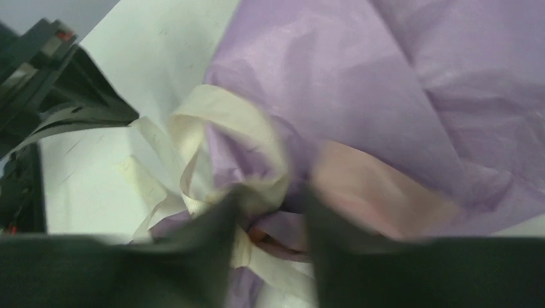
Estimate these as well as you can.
[request] Looking at this photo, what's the depth of pixel <122, 72>?
(a) 32 in
(b) 15 in
[reply] b
[request] Please tell me the depth of pixel <293, 64> as seen from the camera.
(a) 11 in
(b) 7 in
[reply] b
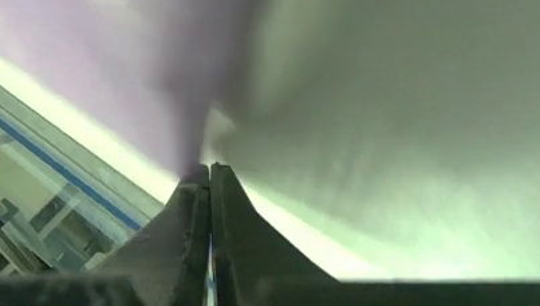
[request] Looking at this photo, what's the depth of pixel <460, 197>?
(a) 33 in
(b) 5 in
(c) 17 in
(d) 9 in
[reply] b
[request] Please tell me the depth of pixel <307, 50> as seen from the camera.
(a) 39 in
(b) 19 in
(c) 9 in
(d) 4 in
[reply] d
